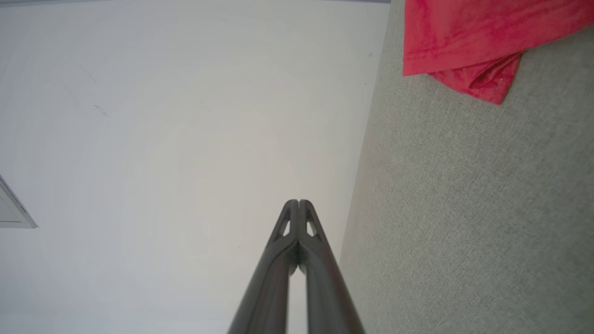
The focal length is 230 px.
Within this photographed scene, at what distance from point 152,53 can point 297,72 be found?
34.8cm

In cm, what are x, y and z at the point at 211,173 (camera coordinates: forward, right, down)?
(69.6, -25.6, 2.3)

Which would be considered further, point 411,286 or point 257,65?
point 257,65

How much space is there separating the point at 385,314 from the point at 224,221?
24.25 inches

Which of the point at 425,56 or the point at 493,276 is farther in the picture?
the point at 425,56

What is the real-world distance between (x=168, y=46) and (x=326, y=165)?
516 millimetres

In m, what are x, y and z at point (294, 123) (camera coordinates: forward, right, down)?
(0.636, -0.003, -0.119)

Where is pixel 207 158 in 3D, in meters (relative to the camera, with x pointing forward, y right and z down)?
(0.673, -0.260, -0.023)

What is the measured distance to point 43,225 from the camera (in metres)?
0.74

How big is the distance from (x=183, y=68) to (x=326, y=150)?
43.3 centimetres

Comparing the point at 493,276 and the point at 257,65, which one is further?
the point at 257,65

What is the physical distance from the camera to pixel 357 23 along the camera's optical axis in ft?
1.69

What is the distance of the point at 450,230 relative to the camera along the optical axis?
0.18m

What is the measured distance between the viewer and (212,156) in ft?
2.20

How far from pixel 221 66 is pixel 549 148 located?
0.59m

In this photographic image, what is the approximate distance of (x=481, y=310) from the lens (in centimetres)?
15.1

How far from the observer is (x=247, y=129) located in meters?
0.64

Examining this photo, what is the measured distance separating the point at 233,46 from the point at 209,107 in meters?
0.17

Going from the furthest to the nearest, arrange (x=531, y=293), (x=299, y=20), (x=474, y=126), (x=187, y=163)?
(x=187, y=163)
(x=299, y=20)
(x=474, y=126)
(x=531, y=293)

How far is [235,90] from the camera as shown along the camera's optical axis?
1.922 ft

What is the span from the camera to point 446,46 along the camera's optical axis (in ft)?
0.52

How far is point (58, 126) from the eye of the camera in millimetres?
603

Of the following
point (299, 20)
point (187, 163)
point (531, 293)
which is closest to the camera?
point (531, 293)
